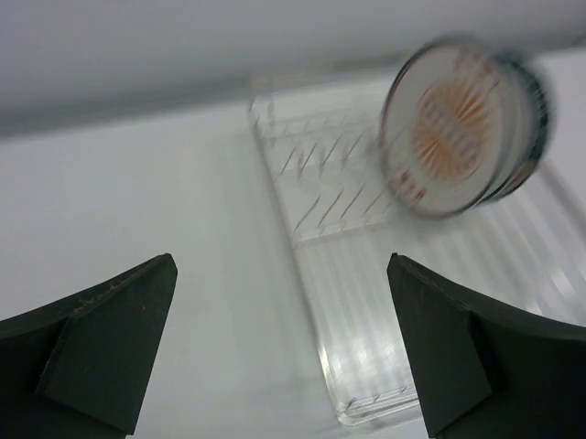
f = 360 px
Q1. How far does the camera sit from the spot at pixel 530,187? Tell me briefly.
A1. Looks like 53.1 cm.

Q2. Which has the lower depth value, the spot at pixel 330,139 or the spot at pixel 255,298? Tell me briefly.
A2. The spot at pixel 255,298, it seems.

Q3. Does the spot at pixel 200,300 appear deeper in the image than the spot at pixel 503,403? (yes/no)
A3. yes

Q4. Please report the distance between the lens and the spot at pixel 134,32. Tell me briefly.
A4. Its depth is about 48.6 cm.

